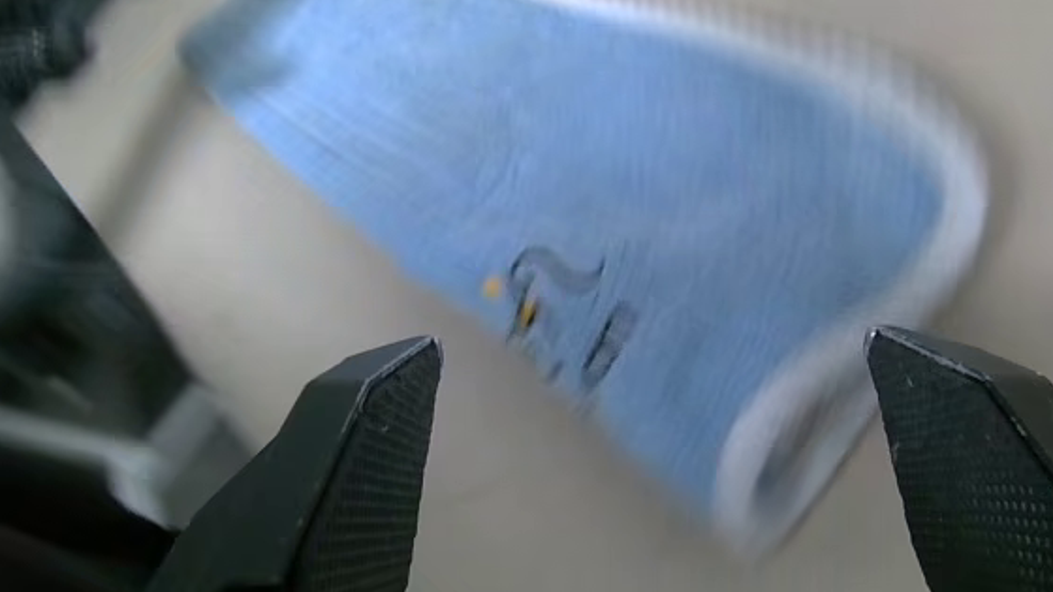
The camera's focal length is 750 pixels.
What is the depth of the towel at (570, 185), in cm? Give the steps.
Real size: about 11.7 cm
Opposite edges: (464, 312), (719, 11)
Size in the image = sqrt((719 - 464)^2 + (312 - 11)^2) = 394 px
Depth = focal length * real size / size in the image = 750 * 11.7 / 394 = 22.3 cm
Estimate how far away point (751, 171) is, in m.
0.18
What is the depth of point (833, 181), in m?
0.17
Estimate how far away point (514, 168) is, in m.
0.24
